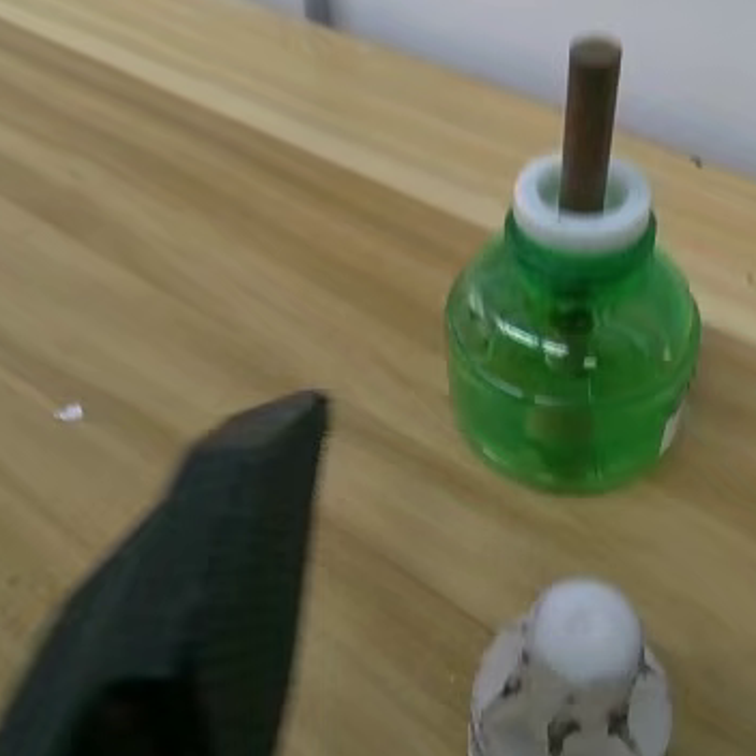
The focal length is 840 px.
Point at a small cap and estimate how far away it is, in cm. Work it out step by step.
Pixel: (570, 701)
Edges: (471, 709), (671, 709)
Apparent size = 671 - 471 = 200 px
Actual size ≈ 2.5 cm
Depth = focal length · actual size / apparent size = 840 · 2.5 / 200 = 10.5 cm
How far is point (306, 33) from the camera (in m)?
0.260
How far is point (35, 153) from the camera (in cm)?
21.3
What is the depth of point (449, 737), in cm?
11.7
